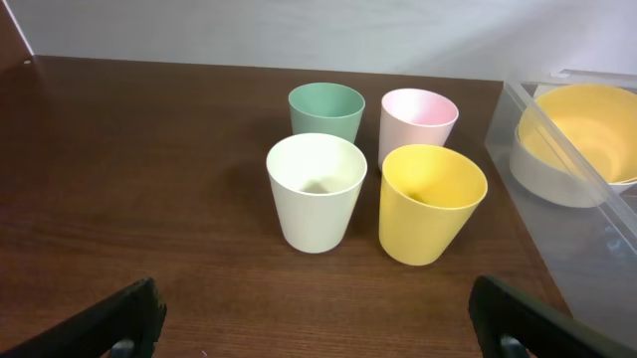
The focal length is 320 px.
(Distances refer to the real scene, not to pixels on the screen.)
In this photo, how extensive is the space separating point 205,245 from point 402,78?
45.7 cm

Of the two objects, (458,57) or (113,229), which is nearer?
(113,229)

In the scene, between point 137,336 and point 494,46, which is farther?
point 494,46

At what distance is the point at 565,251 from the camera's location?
0.863 ft

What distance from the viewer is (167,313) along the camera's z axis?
0.24m

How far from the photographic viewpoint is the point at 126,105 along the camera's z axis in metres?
0.48

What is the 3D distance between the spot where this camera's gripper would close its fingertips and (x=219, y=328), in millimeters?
175

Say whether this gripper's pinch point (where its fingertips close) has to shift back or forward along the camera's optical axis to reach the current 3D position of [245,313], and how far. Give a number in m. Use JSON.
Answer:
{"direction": "forward", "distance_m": 0.149}

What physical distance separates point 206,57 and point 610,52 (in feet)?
2.33

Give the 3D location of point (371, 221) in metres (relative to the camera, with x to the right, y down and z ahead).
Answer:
(0.051, 0.041, 0.321)

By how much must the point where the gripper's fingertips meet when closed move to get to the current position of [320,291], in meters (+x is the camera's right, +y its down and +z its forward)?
(0.002, 0.057, 0.166)

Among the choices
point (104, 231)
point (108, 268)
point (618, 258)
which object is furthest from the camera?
point (104, 231)

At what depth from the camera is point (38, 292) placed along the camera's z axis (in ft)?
0.82

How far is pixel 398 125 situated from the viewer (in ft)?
1.04

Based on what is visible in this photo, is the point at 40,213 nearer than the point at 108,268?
No

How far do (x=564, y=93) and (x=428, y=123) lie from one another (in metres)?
0.16

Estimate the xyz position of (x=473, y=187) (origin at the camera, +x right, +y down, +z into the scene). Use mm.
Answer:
(120, 6, 251)

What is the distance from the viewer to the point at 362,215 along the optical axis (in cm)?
32.6

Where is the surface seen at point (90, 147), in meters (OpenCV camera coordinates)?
(-0.284, -0.040, 0.395)

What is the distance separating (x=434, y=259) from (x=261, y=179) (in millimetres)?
197

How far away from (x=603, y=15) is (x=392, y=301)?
1.958 ft

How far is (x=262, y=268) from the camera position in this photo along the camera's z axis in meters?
0.27

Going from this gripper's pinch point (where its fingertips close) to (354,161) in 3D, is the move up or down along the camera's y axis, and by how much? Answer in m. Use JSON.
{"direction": "up", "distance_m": 0.049}

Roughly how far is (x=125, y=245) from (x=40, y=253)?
70mm

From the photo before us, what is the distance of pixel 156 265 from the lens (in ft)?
0.90

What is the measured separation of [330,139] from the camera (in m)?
0.28

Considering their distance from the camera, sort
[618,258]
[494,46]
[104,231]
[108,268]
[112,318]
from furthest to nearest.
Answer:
1. [494,46]
2. [104,231]
3. [108,268]
4. [618,258]
5. [112,318]
